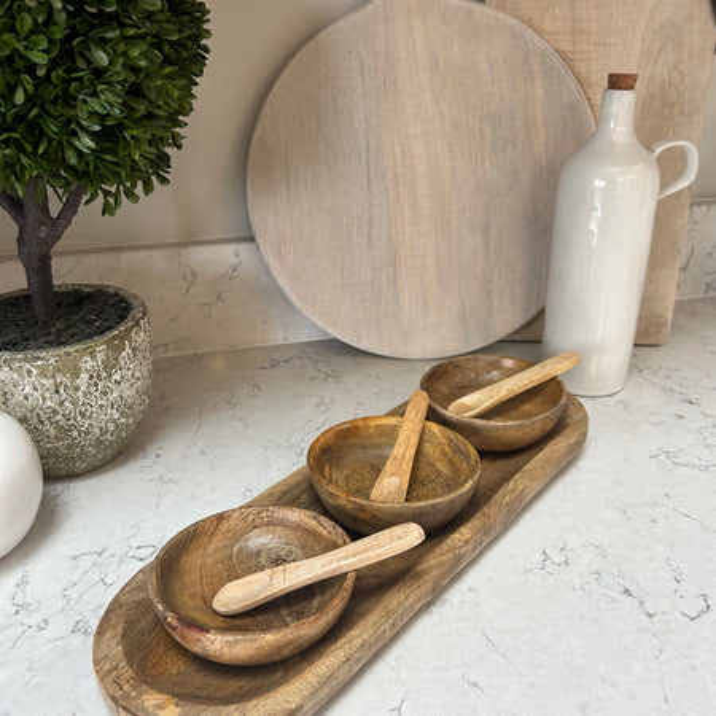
**Question:** Teleop here, how wide is the round wooden bowl at pixel (241, 559) so I can set the jaws?
**Answer:** about 11.8 cm

**Question:** Teleop here, how wide is the plant trunk at pixel (38, 277) so I can set the jaws?
**Answer:** about 1.7 cm

**Question:** If I'm looking through this camera, how far away is the round wooden bowl at pixel (241, 559)?
**Answer:** about 64.4 cm

**Question:** Depth-wise, the wooden spoon at pixel (315, 568) or the white ceramic bottle: which comes first?
**Answer:** the wooden spoon

**Question:** I'm wondering how far the plant trunk at pixel (38, 277) is from the wooden spoon at pixel (315, 568).
**Answer:** about 30.1 cm

**Question:** Compute the real length of the white ceramic bottle.
**Answer:** about 24.9 cm

**Question:** What's the length of the vector from the round wooden bowl at pixel (241, 559) to the white ceramic bottle at pixel (603, 244)?
**Answer:** about 37.8 cm

